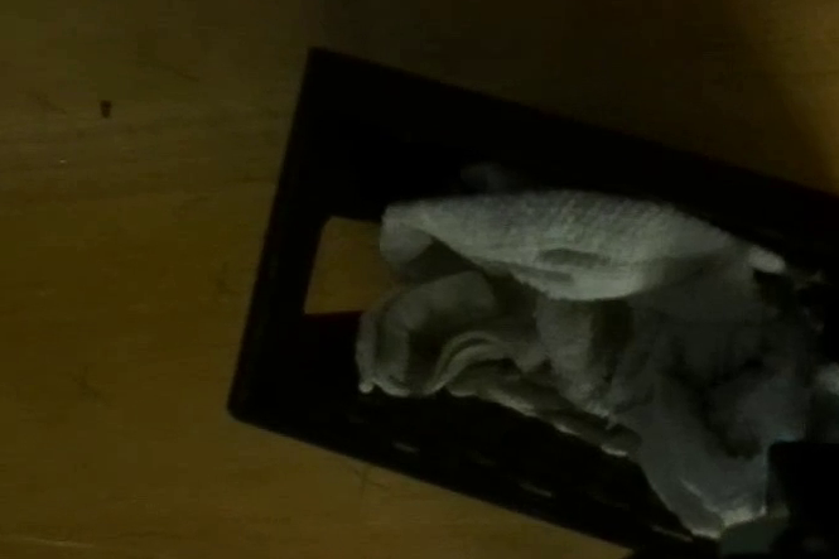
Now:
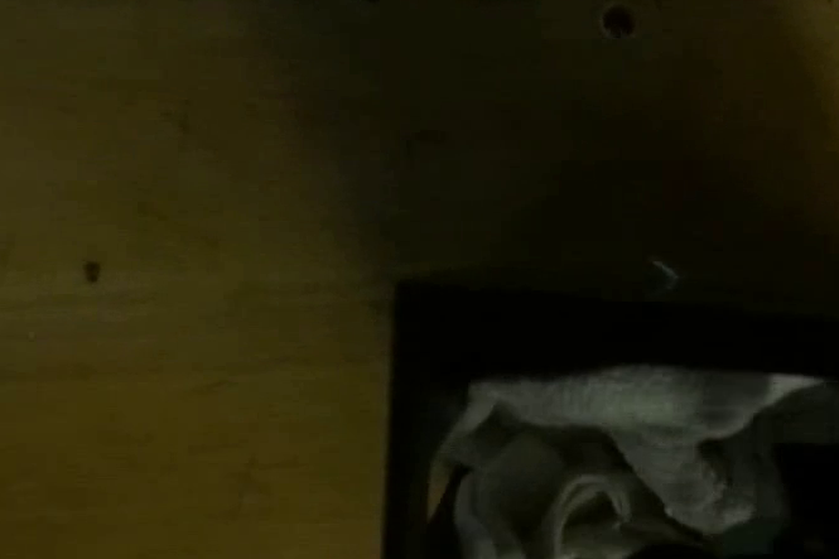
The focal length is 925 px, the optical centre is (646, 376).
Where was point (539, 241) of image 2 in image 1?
[454, 65]
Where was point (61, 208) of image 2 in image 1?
[81, 57]
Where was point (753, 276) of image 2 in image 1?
[644, 88]
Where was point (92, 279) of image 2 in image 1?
[104, 114]
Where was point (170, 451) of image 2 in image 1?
[163, 257]
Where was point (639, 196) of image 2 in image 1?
[539, 19]
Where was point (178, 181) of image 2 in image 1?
[167, 28]
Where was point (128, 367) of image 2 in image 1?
[131, 187]
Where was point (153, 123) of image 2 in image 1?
out of view
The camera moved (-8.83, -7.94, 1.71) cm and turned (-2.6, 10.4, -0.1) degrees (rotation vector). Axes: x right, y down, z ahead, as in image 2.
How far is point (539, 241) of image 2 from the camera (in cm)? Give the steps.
Match in image 1: (454, 65)
Lens distortion: small
Corrected for the turn = (454, 65) rotated by (2.6, -10.4, 0.1) degrees = (265, -3)
Parallax in x = 265 - 539 = -274 px
Pixels from centre = 265 - 646 = -381 px
Depth = (focal length × move right - pixels from centre × move ahead) / parallax = (925 × (-8.83) - (-381) × 1.71) / (-274) = (-8167.75 - (-651.51)) / (-274) = -7516.24 / (-274) = 27.4 cm
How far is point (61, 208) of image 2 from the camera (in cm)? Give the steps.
Match in image 1: (81, 57)
Lens distortion: small
Corrected for the turn = (81, 57) rotated by (2.6, -10.4, 0.1) degrees = (-195, -43)
Parallax in x = -195 - 61 = -256 px
Pixels from centre = -195 - 646 = -841 px
Depth = (focal length × move right - pixels from centre × move ahead) / parallax = (925 × (-8.83) - (-841) × 1.71) / (-256) = (-8167.75 - (-1438.11)) / (-256) = -6729.64 / (-256) = 26.3 cm
